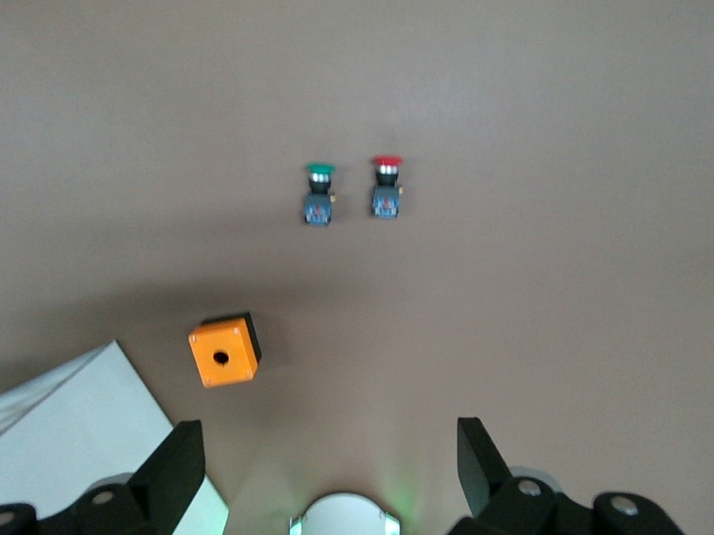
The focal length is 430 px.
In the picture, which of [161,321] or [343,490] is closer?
[161,321]

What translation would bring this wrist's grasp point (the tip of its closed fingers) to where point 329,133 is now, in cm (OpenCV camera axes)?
(-2.8, -23.8, 40.2)

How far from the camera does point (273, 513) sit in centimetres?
74.2

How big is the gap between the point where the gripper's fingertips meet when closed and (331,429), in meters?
0.567

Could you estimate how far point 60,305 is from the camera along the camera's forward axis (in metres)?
0.632

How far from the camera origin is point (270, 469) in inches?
28.16

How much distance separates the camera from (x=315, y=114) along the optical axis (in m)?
0.559

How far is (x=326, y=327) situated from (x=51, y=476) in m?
0.361

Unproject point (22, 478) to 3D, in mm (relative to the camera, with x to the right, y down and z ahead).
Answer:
(-333, 207, 424)

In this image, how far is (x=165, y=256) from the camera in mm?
613

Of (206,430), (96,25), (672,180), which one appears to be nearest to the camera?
(96,25)

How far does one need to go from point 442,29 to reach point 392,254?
11.57 inches

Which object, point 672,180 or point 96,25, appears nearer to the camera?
point 96,25

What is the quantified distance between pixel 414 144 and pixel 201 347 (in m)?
0.395

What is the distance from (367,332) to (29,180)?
514 millimetres

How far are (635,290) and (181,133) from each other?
675mm

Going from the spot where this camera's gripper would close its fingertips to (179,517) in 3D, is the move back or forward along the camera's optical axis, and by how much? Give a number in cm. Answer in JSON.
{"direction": "back", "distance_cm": 3.7}

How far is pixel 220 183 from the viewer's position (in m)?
0.584

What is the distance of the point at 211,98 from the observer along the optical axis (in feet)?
1.818

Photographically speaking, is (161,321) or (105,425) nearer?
(105,425)

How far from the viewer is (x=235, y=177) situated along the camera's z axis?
0.582 metres

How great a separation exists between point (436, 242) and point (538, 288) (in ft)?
0.544

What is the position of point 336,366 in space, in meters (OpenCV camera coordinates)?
(-0.035, 0.148, 0.661)

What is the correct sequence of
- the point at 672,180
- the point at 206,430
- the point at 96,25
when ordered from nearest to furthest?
the point at 96,25 < the point at 672,180 < the point at 206,430

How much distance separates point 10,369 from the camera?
66.0 centimetres

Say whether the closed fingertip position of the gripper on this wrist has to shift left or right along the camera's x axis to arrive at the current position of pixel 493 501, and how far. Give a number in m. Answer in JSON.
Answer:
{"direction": "right", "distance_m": 0.044}

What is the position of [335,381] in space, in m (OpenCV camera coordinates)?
(-0.038, 0.174, 0.668)
